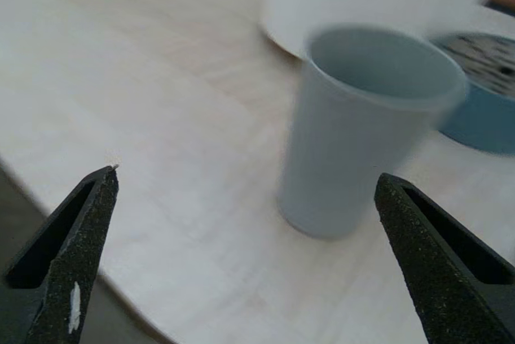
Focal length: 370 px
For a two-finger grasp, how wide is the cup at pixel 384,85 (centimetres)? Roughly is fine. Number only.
7
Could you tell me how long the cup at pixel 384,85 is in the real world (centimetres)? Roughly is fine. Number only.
12
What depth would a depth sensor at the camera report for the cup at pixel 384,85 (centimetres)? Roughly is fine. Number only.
22
